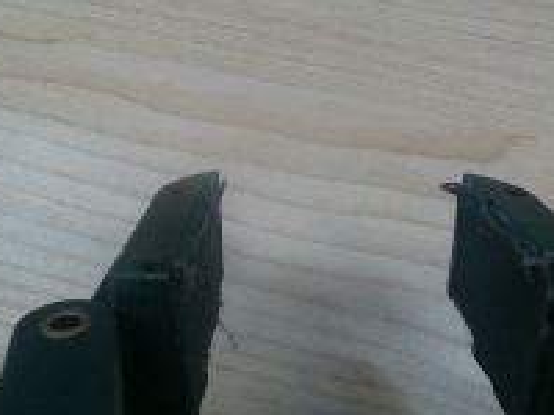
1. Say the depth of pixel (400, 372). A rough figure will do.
Roughly 13 cm
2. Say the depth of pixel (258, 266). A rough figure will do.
Roughly 14 cm
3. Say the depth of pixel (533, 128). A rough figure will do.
Roughly 17 cm
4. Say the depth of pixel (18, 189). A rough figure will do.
Roughly 15 cm
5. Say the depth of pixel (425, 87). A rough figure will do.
Roughly 18 cm
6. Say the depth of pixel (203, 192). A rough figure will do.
Roughly 10 cm
